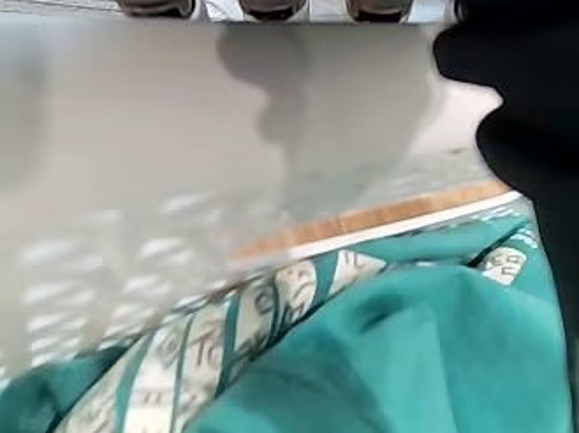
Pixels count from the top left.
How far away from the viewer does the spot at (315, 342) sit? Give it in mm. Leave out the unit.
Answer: 152
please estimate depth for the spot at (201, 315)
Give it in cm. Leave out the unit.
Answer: 16.7
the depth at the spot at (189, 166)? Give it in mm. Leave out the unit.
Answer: 98
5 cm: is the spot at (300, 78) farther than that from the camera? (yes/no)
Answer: Yes.
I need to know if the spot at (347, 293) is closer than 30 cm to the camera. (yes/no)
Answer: Yes.
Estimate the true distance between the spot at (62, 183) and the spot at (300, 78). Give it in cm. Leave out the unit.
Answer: 4.5
